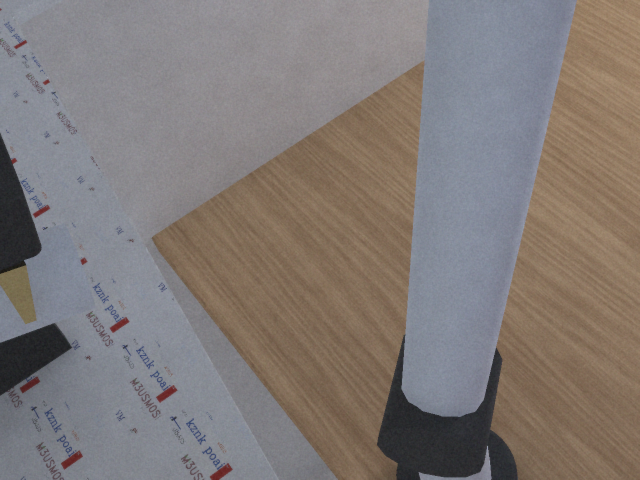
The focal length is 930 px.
Looking through the camera, the point at (80, 211) is about 215.8 cm away.
In this image, the depth of the point at (507, 468) is roughly 77.9 cm.
Of the point at (445, 187) and the point at (566, 96), the lower depth value goes to the point at (445, 187).
